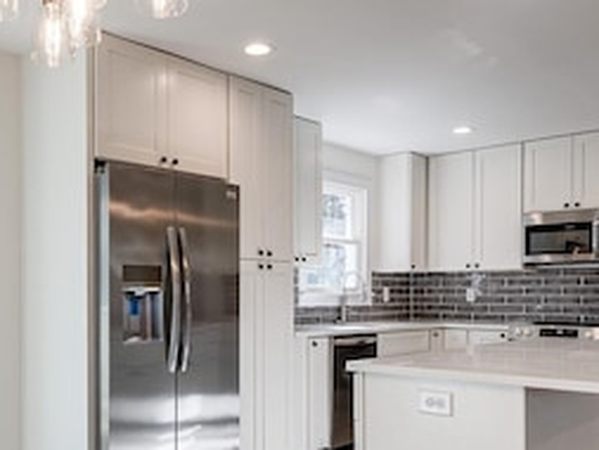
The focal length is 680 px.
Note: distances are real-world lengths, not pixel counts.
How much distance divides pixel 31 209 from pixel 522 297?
428 centimetres

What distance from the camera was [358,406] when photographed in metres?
2.66

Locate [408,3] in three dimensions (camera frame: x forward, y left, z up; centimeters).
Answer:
(313, -45, 94)

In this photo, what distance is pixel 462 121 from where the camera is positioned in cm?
520

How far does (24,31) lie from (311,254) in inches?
97.7

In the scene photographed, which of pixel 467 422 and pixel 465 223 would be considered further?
pixel 465 223

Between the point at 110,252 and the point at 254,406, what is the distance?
1454 millimetres

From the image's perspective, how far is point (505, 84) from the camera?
4.34 meters

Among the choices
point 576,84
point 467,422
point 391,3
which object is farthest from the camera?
point 576,84

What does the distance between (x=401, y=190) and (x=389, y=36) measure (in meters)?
2.78

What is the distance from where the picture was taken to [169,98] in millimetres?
3682

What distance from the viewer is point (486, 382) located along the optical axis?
2290 millimetres

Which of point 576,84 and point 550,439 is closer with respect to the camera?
point 550,439

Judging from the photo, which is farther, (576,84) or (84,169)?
(576,84)

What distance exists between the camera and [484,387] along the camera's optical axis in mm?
2363

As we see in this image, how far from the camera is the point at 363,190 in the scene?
6.18 meters

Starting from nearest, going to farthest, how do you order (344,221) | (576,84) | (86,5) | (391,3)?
1. (86,5)
2. (391,3)
3. (576,84)
4. (344,221)

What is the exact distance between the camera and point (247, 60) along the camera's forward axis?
385 cm

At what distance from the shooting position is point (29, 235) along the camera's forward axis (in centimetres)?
357

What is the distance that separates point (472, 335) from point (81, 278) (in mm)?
3691

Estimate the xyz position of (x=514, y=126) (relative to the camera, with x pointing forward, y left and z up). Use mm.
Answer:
(5430, -1579, 706)

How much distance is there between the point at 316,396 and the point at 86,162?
92.7 inches

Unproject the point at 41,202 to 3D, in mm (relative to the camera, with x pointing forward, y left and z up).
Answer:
(3507, 1390, 116)
